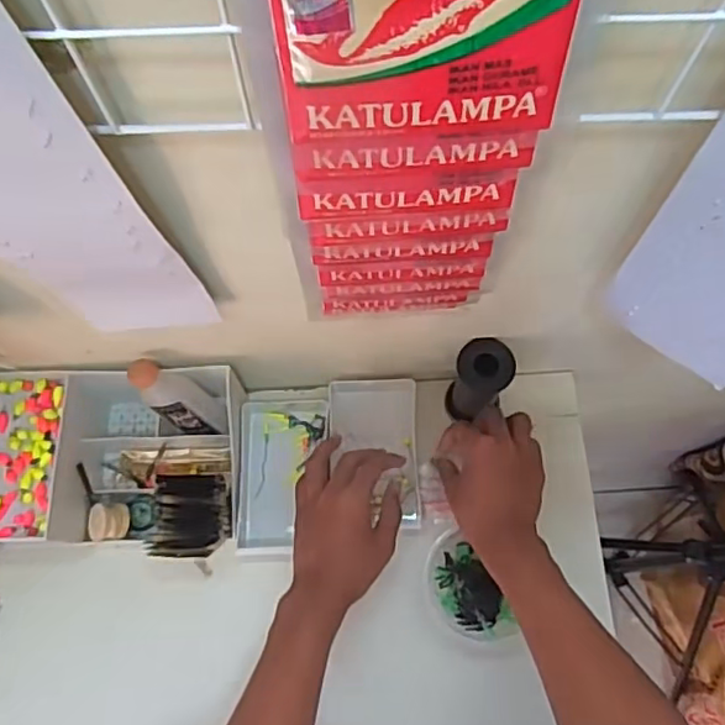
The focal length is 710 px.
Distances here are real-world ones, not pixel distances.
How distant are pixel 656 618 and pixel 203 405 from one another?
0.98 metres

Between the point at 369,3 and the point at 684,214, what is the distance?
0.712ft

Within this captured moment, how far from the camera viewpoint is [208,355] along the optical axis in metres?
0.62

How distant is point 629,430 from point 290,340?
2.692ft

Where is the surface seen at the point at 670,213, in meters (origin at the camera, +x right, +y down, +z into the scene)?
(0.161, -0.079, 0.364)

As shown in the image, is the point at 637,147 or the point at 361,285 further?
the point at 361,285

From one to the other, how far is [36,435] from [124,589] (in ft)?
0.54

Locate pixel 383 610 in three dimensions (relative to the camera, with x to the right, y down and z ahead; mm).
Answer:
(20, 228, 664)

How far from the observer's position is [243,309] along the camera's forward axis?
527 millimetres

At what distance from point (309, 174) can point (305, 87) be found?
55 millimetres

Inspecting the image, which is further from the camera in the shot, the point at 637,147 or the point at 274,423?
the point at 274,423

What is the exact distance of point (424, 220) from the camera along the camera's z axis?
1.124 ft

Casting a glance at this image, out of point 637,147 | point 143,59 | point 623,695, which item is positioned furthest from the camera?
point 623,695

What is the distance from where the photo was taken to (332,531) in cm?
55.2

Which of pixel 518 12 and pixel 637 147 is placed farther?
pixel 637 147

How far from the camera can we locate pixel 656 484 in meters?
1.30

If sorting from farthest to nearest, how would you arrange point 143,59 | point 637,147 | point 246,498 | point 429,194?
1. point 246,498
2. point 637,147
3. point 429,194
4. point 143,59

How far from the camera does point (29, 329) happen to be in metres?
0.55

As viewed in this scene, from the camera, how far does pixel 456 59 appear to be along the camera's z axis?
23.6cm

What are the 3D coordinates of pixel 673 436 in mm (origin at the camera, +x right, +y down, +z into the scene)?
(507, 120, 1147)

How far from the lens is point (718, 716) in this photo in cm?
107.5

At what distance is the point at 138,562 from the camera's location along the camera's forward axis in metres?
0.67

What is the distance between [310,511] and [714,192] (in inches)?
15.49
